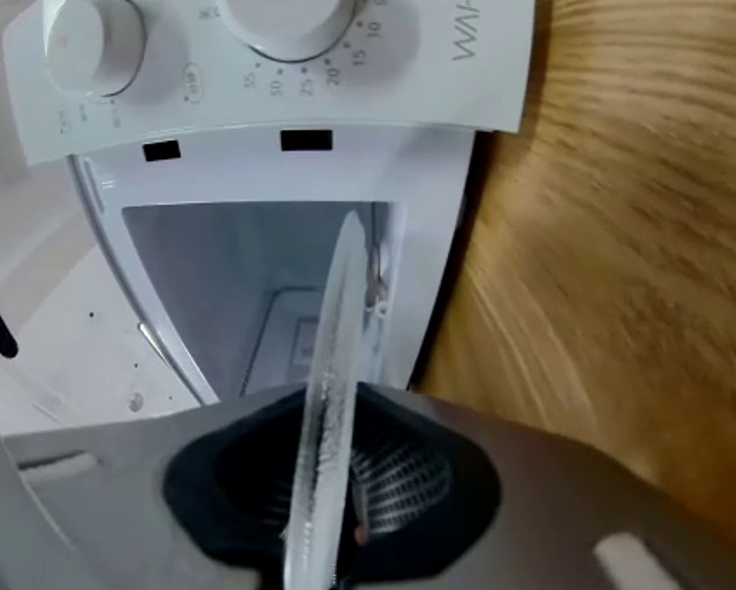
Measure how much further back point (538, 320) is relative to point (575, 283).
About 0.9 inches
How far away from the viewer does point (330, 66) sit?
About 2.6 inches
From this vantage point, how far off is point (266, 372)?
About 15.8 inches
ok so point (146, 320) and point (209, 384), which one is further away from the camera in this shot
Point (209, 384)
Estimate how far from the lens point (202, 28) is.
About 2.0 inches
